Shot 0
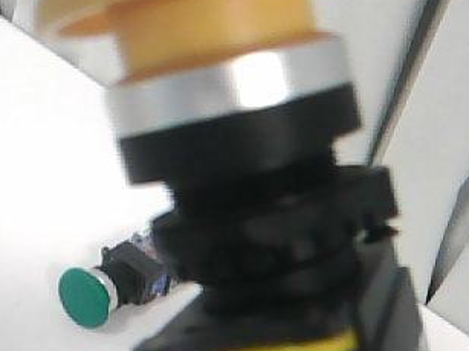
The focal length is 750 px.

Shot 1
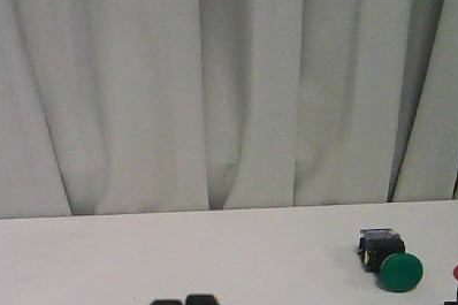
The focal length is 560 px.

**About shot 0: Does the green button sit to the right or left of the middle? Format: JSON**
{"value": "left"}

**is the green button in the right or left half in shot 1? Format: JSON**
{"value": "right"}

